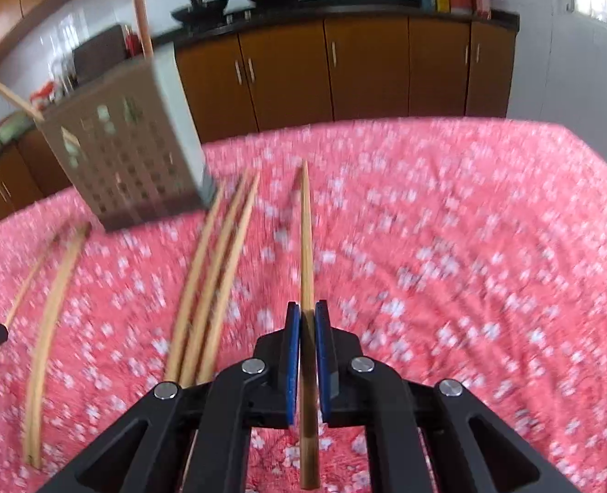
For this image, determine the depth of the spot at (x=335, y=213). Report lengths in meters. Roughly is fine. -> The camera is 0.22 meters from the spot at (x=335, y=213).
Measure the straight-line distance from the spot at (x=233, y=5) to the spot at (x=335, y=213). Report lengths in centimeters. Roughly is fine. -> Somewhere around 173 centimeters.
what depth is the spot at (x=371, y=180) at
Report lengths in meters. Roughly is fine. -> 0.25 meters, roughly.
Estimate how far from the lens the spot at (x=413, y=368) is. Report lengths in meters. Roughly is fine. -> The spot at (x=413, y=368) sits about 0.13 meters away.
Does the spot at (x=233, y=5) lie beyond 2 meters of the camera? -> Nope
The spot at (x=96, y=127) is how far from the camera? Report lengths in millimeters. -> 165 millimeters.
